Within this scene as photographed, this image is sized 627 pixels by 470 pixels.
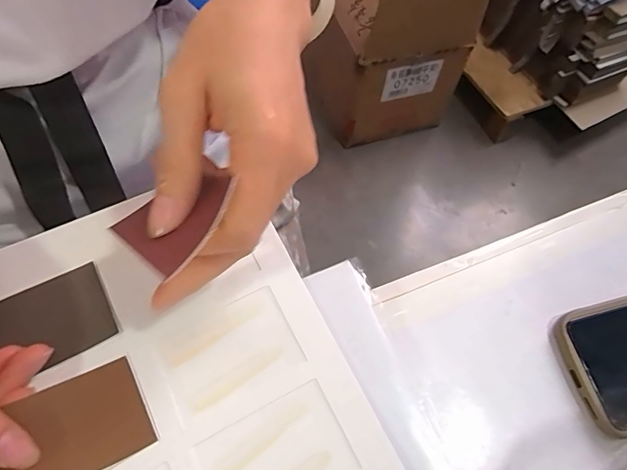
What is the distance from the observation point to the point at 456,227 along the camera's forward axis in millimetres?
1201

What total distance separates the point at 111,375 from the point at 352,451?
0.431 ft

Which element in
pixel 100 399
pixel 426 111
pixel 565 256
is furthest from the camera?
pixel 426 111

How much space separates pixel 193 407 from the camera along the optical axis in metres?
0.228

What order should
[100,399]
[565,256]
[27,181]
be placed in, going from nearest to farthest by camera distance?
[100,399]
[27,181]
[565,256]

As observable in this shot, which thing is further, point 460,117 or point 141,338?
point 460,117

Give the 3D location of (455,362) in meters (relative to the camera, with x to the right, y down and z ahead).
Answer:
(0.092, 0.082, 0.269)

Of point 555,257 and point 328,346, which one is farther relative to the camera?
point 555,257

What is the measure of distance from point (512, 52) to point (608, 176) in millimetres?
489

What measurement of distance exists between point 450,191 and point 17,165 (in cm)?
115.0

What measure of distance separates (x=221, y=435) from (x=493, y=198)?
1.199 meters

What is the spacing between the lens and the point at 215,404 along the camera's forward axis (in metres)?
0.229

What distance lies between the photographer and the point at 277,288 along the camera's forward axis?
253mm

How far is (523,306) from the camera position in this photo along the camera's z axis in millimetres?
295

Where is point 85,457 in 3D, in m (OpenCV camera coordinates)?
(-0.108, 0.106, 0.209)

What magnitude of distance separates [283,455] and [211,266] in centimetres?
10.5

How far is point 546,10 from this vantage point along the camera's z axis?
1193 mm

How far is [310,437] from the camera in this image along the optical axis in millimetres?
220

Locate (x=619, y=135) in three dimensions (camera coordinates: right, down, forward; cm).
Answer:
(92.7, -30.0, 124.8)

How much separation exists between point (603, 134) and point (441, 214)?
23.10 inches

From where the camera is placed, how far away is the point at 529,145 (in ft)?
4.481

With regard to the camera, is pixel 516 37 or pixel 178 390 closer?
pixel 178 390

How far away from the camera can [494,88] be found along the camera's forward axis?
4.525ft
